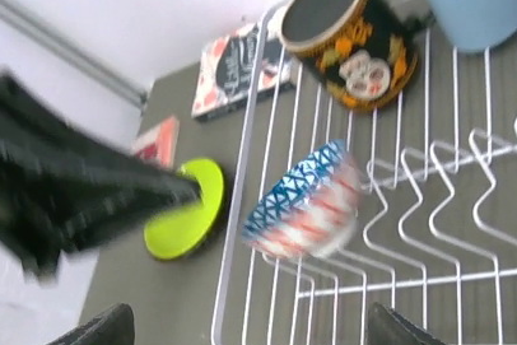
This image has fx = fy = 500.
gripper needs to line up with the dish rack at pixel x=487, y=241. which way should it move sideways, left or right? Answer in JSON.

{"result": "right"}

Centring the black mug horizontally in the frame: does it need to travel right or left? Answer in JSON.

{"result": "left"}

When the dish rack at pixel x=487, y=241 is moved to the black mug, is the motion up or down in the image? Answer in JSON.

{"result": "up"}

